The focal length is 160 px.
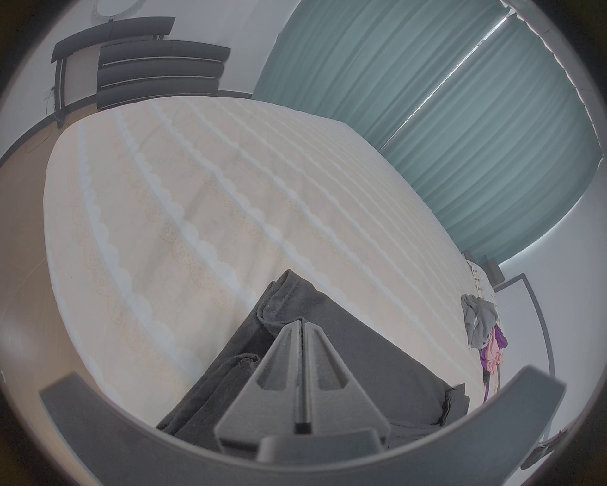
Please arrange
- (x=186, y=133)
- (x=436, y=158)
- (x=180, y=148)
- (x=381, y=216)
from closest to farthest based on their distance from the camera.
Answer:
1. (x=180, y=148)
2. (x=186, y=133)
3. (x=381, y=216)
4. (x=436, y=158)

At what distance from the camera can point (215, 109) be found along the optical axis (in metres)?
0.289

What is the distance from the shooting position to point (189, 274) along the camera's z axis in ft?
0.418

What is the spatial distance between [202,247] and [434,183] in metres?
1.697

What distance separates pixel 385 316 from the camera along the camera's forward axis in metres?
0.223

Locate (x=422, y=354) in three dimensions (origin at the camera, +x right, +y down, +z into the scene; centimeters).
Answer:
(21.9, 20.3, 22.2)

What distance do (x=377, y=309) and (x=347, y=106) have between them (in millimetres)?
1732

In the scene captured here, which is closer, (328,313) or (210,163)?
(328,313)

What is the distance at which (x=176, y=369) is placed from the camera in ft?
0.281

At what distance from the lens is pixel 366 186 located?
0.446 meters

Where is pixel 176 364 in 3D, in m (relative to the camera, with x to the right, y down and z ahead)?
(-0.097, 0.093, 0.088)

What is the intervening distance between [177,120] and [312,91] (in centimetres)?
174.0

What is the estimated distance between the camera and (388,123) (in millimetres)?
1120

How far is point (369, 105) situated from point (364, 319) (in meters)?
1.688

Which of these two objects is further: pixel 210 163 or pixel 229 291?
pixel 210 163

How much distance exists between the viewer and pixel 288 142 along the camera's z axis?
13.93 inches

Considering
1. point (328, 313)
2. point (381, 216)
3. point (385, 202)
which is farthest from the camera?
point (385, 202)

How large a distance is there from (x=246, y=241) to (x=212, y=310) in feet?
0.263

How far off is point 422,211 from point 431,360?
2.464ft

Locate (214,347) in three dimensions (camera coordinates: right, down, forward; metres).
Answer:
(-0.072, 0.084, 0.110)

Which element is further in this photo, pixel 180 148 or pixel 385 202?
pixel 385 202

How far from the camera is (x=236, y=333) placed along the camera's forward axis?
0.400ft

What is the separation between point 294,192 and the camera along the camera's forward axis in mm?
260
